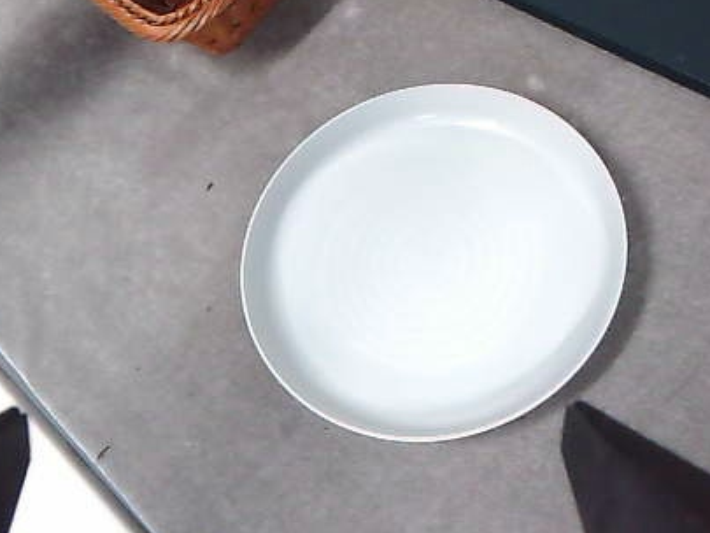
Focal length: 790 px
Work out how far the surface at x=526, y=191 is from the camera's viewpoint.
roughly 39.3 cm
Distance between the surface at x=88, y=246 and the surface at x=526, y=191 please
roughly 25.5 cm
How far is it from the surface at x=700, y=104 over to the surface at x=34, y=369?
roughly 37.5 cm
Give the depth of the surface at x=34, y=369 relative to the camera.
roughly 44.1 cm
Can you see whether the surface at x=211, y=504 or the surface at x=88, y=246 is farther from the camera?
the surface at x=88, y=246
